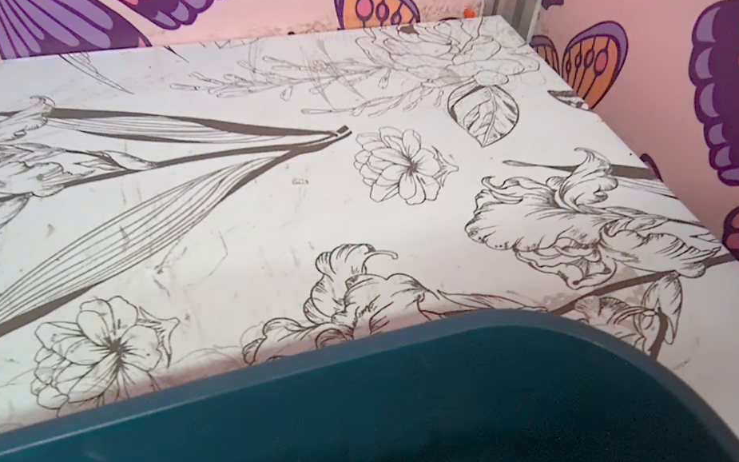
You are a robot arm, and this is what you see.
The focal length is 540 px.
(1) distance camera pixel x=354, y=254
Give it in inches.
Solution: 11 inches
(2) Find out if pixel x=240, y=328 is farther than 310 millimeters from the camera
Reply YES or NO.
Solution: NO
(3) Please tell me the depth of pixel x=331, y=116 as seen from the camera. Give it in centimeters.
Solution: 35 centimeters
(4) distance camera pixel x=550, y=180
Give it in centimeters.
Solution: 32 centimeters
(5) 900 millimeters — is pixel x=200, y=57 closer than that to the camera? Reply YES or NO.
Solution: YES
